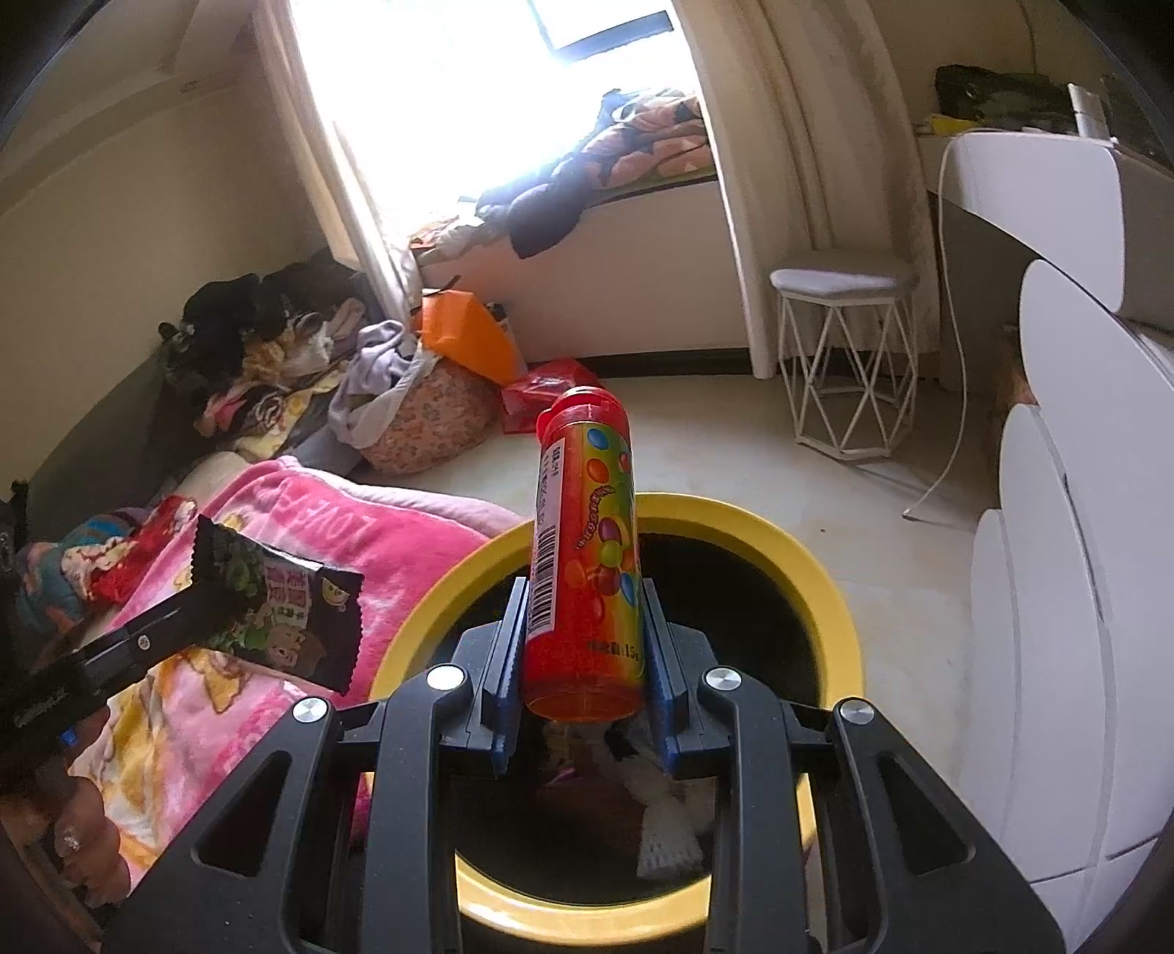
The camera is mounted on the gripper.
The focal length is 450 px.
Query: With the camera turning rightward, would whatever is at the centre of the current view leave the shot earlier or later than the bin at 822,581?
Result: earlier
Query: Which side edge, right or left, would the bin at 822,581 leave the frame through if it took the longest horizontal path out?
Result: left
